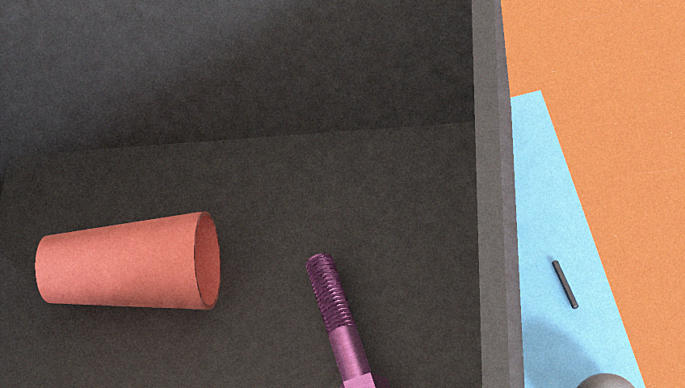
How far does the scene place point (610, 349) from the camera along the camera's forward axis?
803mm

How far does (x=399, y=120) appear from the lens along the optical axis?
3.009 ft

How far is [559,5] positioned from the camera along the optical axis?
180.2cm

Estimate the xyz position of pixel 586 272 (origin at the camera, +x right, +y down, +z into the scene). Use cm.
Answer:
(16.3, 5.2, 83.6)

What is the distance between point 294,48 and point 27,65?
0.626ft

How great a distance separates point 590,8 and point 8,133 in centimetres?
105.9

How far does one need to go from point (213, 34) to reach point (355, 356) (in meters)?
0.24

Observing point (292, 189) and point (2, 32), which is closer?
point (2, 32)

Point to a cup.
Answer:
(134,264)

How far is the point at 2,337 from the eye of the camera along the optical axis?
883mm

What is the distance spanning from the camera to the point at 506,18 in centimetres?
180.5

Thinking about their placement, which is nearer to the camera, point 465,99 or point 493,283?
point 493,283

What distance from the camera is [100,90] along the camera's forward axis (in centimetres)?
90.0

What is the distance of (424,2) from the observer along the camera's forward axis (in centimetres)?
80.9

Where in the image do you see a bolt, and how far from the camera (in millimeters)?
(341, 325), 814 millimeters

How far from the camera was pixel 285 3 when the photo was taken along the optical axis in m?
0.82

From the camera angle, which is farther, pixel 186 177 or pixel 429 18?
pixel 186 177

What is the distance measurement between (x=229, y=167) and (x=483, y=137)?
329 mm

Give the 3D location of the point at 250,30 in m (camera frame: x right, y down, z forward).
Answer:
(-0.062, -0.110, 0.839)
